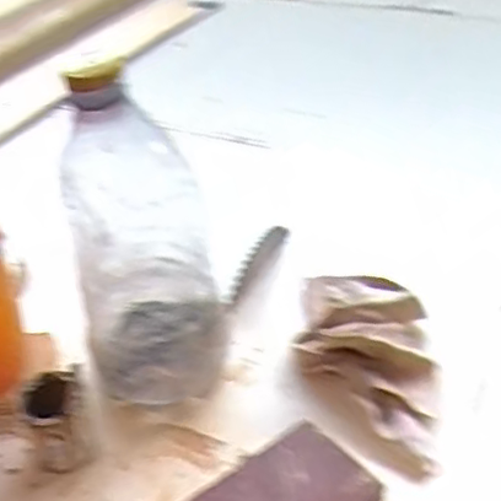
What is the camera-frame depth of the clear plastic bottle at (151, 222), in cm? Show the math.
Edges: (116, 77), (177, 403)
Real size across the view ≈ 25.3 cm
Size in the image = √((177 − 116)² + (403 − 77)²) = 332 px
Focal length ≈ 720 px
Depth = focal length × real size / size in the image = 720 × 25.3 / 332 = 54.9 cm
